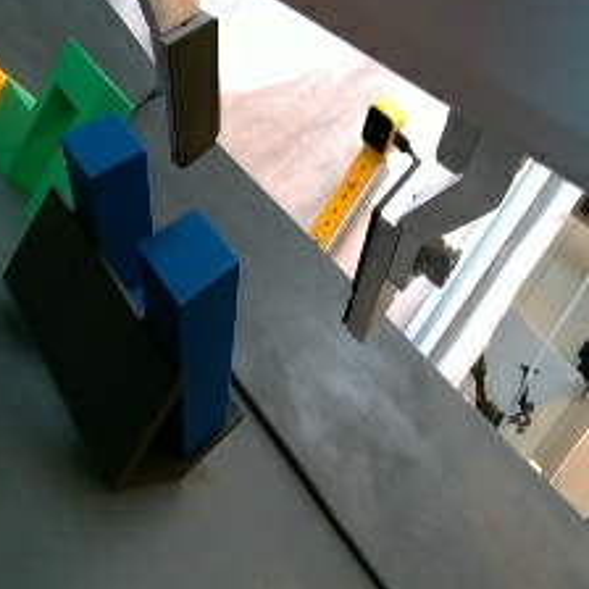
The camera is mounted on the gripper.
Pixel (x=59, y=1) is 114 millimetres above the table.
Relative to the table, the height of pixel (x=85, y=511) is 0 millimetres.
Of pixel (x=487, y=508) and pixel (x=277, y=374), pixel (x=487, y=508) is higher.
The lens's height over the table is 104 millimetres.
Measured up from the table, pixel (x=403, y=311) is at 171 millimetres.
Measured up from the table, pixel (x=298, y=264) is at 115 millimetres.
